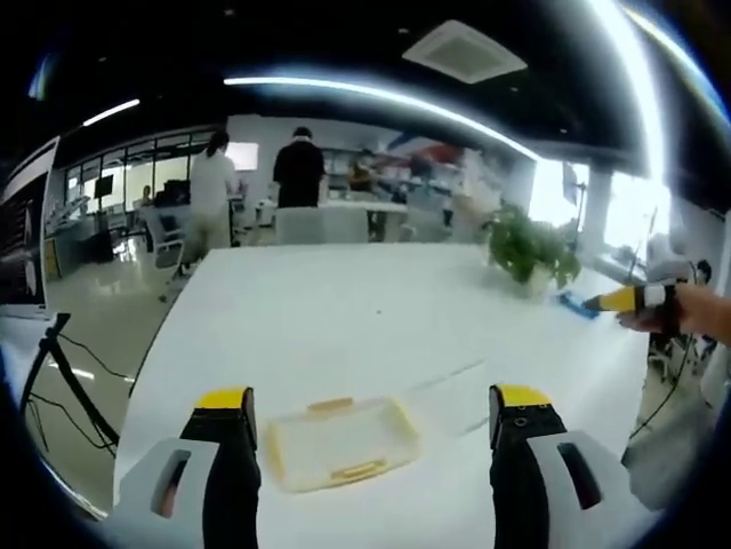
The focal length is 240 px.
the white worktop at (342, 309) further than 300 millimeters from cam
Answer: yes
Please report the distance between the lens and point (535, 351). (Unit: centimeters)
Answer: 43.1 centimeters
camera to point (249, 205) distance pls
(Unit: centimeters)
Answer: 343.1 centimeters
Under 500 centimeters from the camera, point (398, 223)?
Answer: yes
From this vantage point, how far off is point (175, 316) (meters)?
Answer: 0.420 meters
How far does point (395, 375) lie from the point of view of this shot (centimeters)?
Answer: 36.6 centimeters
